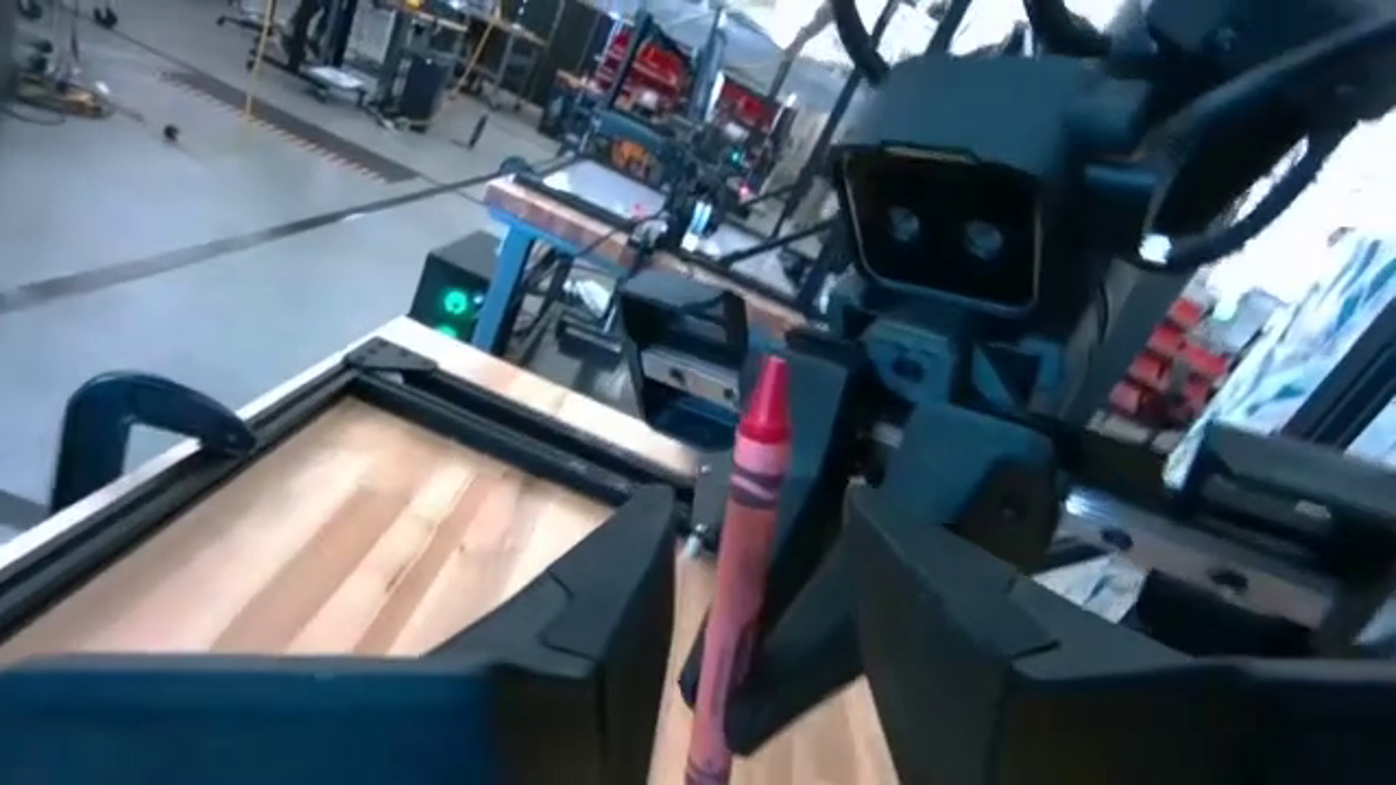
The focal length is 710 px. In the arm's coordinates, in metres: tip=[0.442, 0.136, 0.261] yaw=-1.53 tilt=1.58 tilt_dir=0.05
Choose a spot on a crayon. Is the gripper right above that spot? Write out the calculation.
Crayon: at (753, 493)
Where the gripper would land: (765, 525)
Error right in the picture ≈ -0.004 m
Error up in the picture ≈ 0.004 m
Picture right, in the arm's axes = (cos(yaw), sin(yaw)) = (cos(-1.53), sin(-1.53)) = (0.041, -0.999)
Picture up, in the arm's axes = (-sin(yaw), cos(yaw)) = (0.999, 0.041)
Move = error right × picture right + error up × picture up = -0.004 × (0.041, -0.999) + 0.004 × (0.999, 0.041) = (0.004, 0.004) m
Target = tip + move = (0.442, 0.136) + (0.004, 0.004) = (0.446, 0.140) m
Distance to move = √(0.004² + 0.004²) = 0.006 m
Lined up (within 0.02 m)? 0.006 < 0.02, so yes
